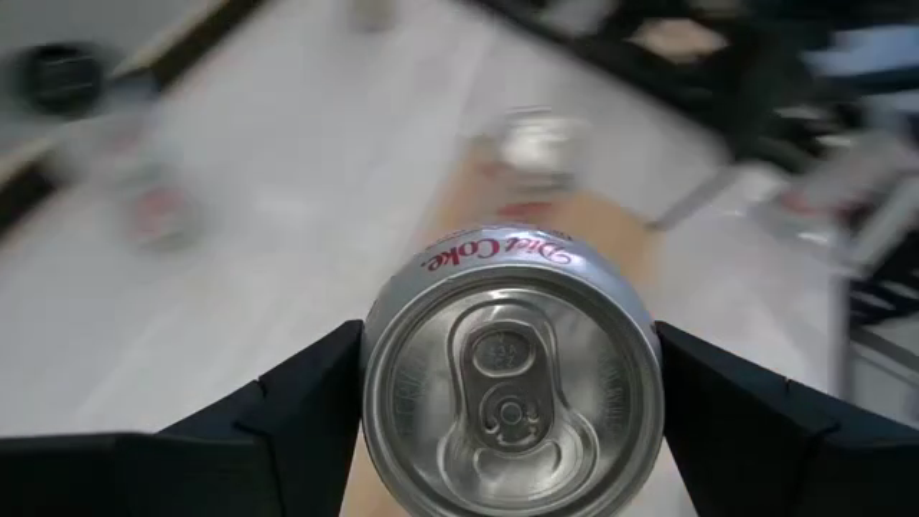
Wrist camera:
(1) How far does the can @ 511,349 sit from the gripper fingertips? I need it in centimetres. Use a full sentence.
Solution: The gap from the gripper tips to the can @ 511,349 is around 2.2 centimetres.
